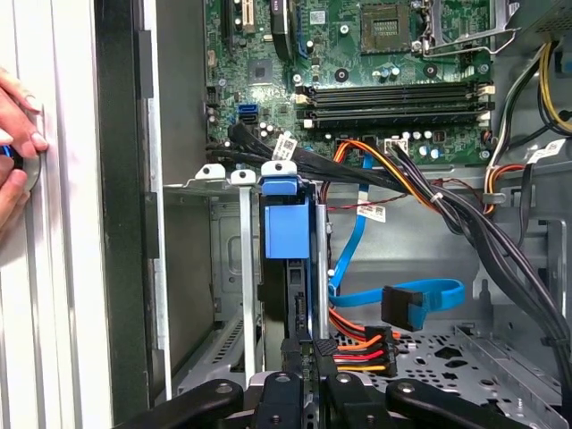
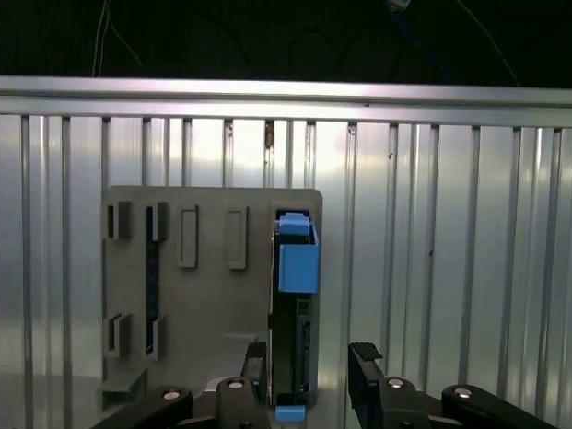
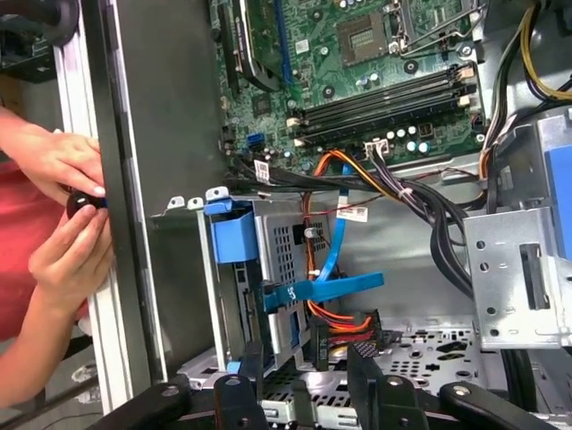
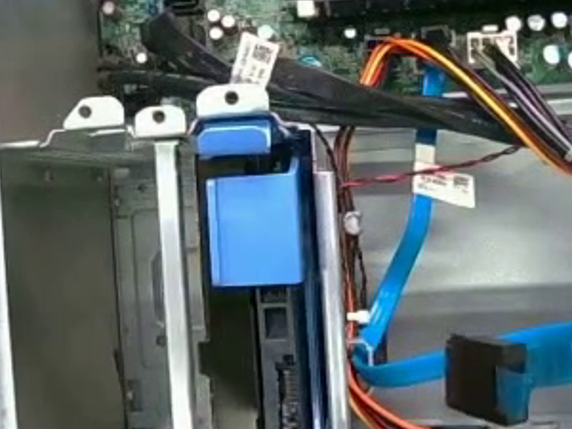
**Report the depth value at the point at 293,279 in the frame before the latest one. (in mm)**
approximately 263 mm

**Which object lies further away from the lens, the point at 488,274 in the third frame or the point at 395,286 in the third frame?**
the point at 395,286 in the third frame

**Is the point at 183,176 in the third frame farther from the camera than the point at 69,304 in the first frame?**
no

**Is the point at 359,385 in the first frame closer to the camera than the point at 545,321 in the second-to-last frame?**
yes

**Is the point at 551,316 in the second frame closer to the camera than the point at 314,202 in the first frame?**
no

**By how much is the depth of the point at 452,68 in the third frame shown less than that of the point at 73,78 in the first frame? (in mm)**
68 mm

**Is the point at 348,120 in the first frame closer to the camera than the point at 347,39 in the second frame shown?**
yes

